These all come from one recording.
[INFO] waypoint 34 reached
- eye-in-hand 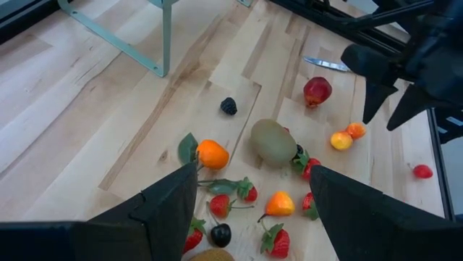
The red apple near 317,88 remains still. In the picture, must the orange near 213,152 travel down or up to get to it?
Up.
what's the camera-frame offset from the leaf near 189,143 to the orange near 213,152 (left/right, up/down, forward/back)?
Right: 36 mm, down: 9 mm and back: 34 mm.
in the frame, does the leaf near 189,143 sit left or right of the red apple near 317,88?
Left.
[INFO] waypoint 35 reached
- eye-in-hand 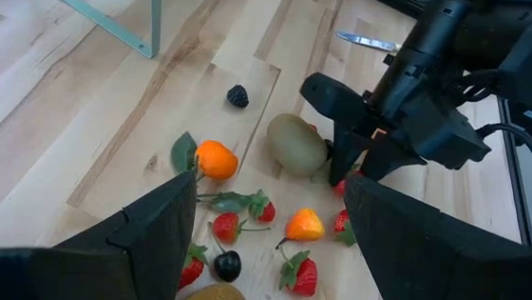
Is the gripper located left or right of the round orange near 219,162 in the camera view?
Right.
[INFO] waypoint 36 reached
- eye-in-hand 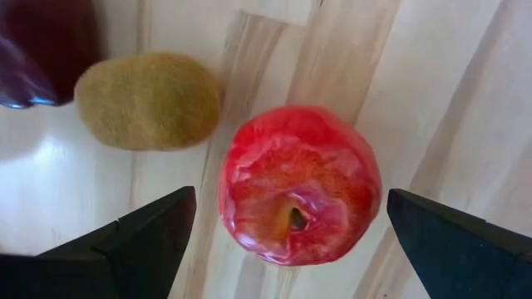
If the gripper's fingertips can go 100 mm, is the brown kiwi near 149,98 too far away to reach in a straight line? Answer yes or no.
No.
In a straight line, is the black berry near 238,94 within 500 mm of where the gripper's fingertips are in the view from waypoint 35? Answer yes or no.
Yes.
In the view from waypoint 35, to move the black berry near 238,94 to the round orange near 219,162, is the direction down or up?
Down.
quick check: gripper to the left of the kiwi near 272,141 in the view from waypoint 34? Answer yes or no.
Yes.
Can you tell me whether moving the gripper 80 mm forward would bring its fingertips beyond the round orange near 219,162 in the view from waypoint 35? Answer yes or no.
No.
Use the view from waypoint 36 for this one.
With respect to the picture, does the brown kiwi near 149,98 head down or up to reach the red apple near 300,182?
Down.
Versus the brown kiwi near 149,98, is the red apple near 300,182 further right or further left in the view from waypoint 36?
Right.
